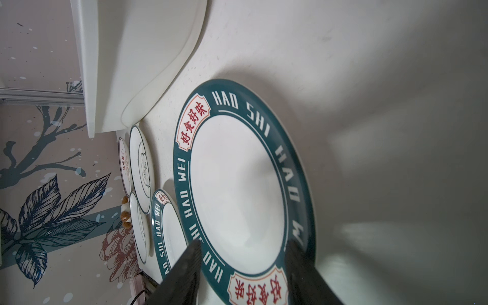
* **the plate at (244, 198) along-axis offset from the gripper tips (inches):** 1.9
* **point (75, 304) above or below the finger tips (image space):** below
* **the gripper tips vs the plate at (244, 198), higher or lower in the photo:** lower
